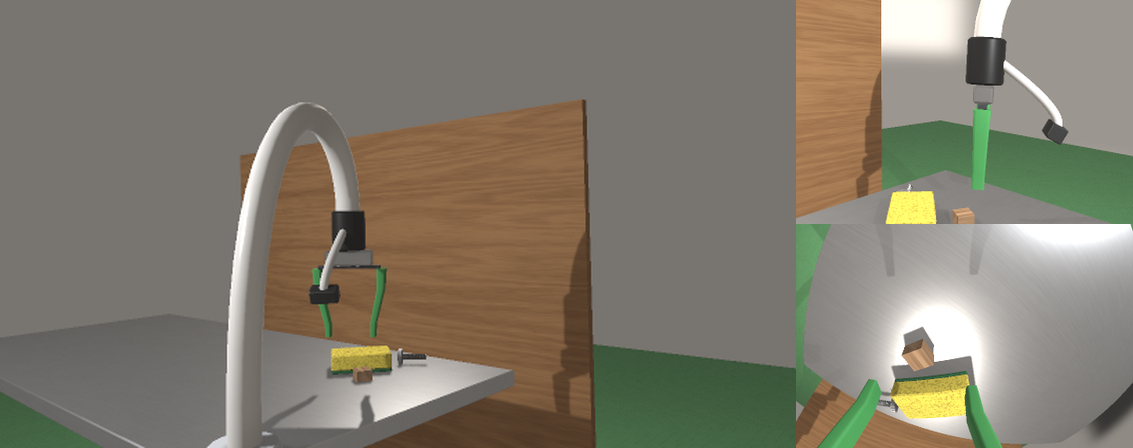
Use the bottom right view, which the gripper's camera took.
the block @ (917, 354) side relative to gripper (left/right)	left
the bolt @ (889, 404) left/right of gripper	left
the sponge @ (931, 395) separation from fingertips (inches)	3.5
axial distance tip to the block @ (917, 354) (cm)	6.4
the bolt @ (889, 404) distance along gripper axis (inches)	2.7
